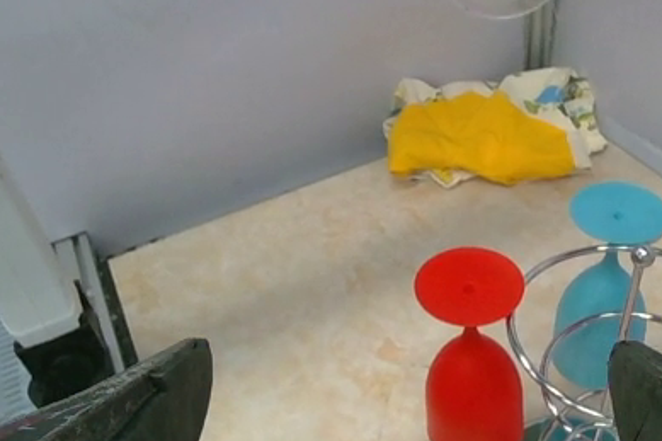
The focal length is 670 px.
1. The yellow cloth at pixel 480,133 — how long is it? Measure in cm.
Approximately 24.2 cm.
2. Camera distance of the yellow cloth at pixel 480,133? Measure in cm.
It's roughly 93.6 cm from the lens.
